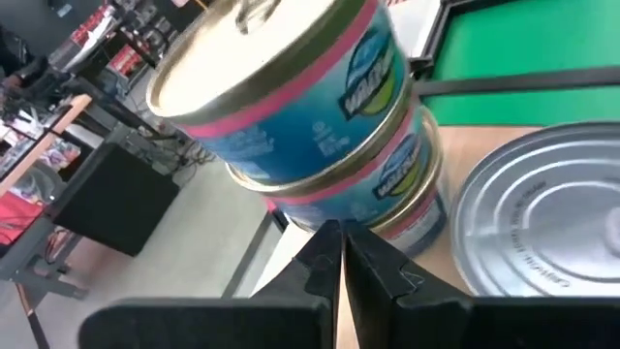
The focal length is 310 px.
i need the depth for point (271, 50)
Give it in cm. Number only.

7.6

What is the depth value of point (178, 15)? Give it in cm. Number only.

418.2

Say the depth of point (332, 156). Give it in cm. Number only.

9.8

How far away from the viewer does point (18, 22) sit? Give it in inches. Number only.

82.8

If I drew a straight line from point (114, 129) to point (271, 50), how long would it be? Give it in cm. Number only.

267.0

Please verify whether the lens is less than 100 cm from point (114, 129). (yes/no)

no

